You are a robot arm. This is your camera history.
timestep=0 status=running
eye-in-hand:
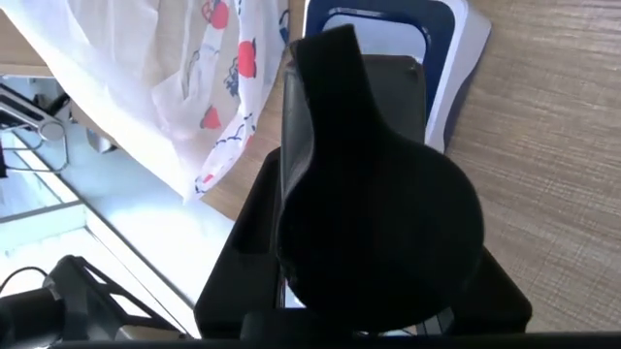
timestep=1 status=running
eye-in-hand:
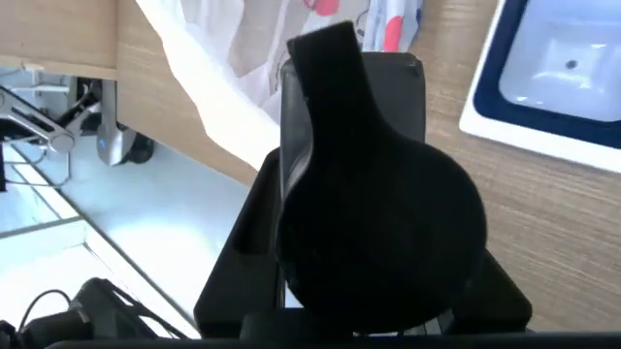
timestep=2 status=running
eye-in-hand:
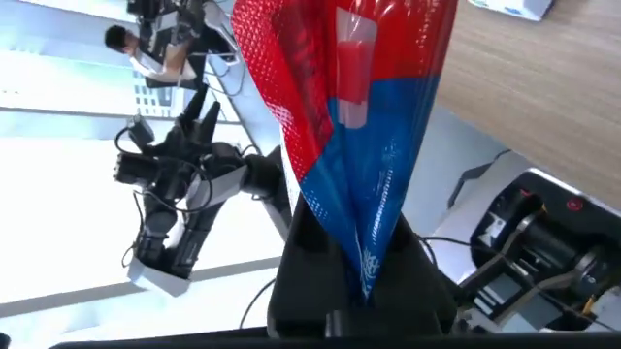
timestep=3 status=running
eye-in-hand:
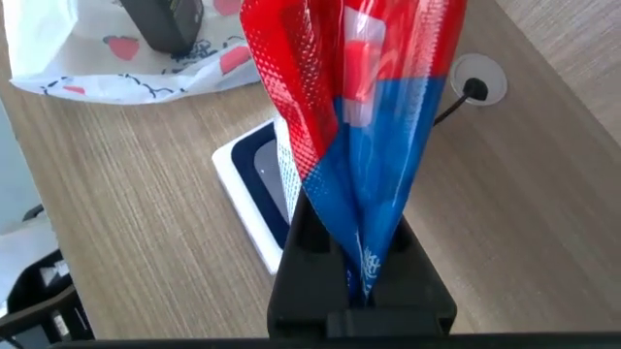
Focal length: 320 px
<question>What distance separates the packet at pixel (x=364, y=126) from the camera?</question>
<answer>approximately 6.3 centimetres</answer>
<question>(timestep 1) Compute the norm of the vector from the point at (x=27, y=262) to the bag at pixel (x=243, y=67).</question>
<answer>approximately 266.6 centimetres</answer>
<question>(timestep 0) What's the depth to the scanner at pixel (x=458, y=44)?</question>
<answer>approximately 14.9 centimetres</answer>
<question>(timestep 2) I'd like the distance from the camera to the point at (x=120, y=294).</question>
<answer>approximately 170.0 centimetres</answer>
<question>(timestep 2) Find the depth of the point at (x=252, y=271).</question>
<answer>approximately 208.4 centimetres</answer>
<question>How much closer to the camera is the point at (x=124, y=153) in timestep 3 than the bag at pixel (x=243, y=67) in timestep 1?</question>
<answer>9.8 centimetres</answer>
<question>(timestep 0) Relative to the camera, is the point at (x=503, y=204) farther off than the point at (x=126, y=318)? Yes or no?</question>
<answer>no</answer>
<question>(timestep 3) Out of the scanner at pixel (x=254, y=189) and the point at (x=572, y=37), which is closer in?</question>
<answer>the scanner at pixel (x=254, y=189)</answer>
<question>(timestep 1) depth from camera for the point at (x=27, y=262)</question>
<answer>approximately 215.6 centimetres</answer>
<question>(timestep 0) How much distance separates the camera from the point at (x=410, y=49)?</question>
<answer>approximately 15.8 centimetres</answer>
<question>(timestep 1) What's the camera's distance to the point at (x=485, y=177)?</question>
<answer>approximately 24.6 centimetres</answer>
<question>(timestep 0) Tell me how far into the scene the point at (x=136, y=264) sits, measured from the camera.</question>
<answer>approximately 204.7 centimetres</answer>
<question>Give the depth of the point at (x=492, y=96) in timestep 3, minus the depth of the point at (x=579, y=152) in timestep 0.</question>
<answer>12.7 centimetres</answer>
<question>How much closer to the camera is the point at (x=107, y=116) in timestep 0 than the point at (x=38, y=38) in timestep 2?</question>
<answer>220.7 centimetres</answer>
